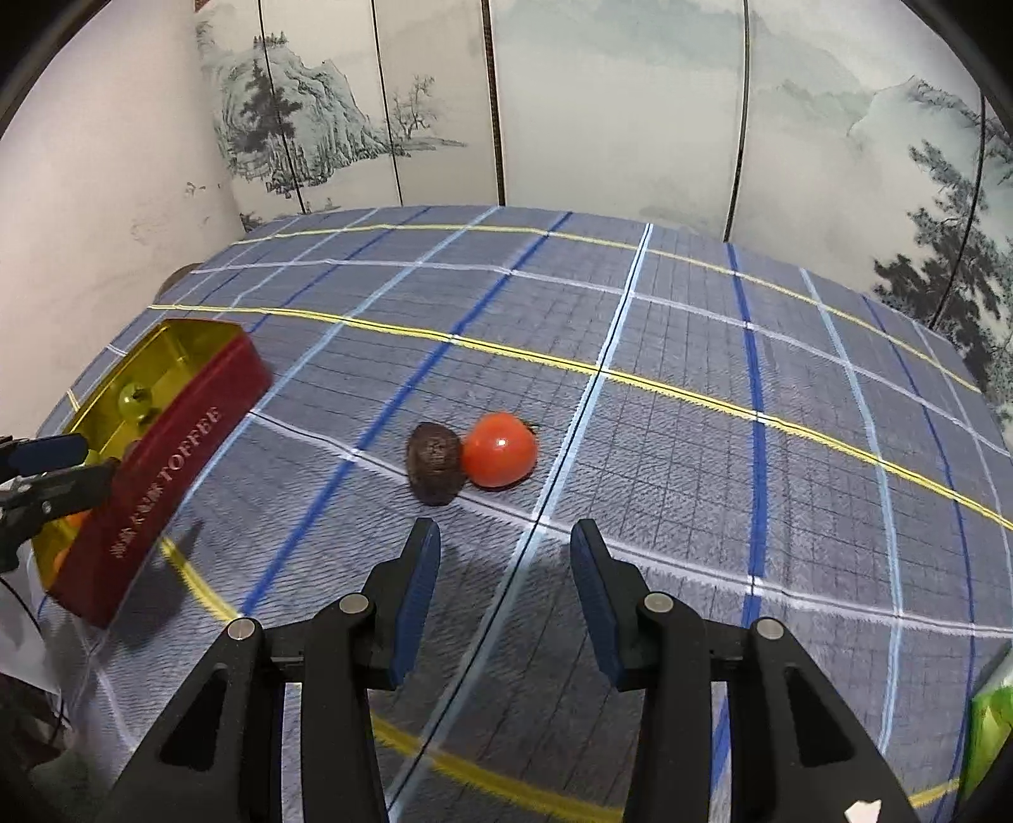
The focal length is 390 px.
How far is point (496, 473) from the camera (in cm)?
16.8
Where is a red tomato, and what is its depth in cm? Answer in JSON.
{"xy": [501, 450], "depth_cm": 16.5}
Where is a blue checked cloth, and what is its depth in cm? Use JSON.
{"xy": [697, 475], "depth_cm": 17.8}
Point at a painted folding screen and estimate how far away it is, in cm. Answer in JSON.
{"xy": [602, 114], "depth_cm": 54.6}
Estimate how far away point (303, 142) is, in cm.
96.6
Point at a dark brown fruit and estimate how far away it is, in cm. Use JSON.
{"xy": [434, 463], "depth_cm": 15.9}
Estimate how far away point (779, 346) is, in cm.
24.4
